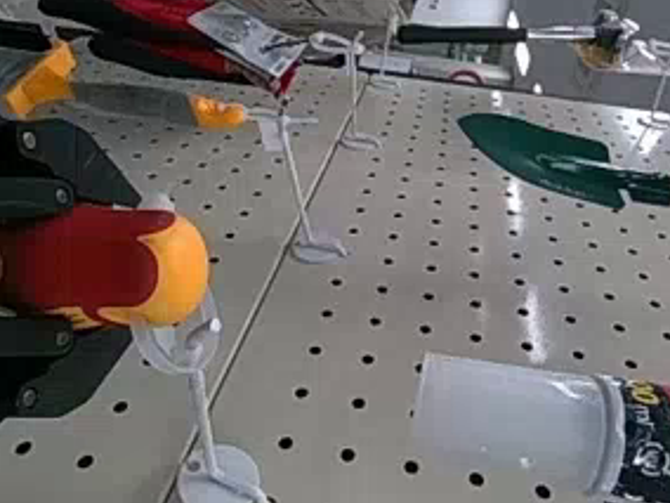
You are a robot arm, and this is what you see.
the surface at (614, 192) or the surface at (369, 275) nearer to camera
The surface at (614, 192).
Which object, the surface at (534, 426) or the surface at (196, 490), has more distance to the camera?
The surface at (196, 490).
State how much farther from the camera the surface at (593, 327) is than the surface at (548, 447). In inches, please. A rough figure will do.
7 inches.
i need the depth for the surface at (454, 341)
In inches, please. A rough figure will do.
11 inches.
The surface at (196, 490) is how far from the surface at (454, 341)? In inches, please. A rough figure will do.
6 inches.
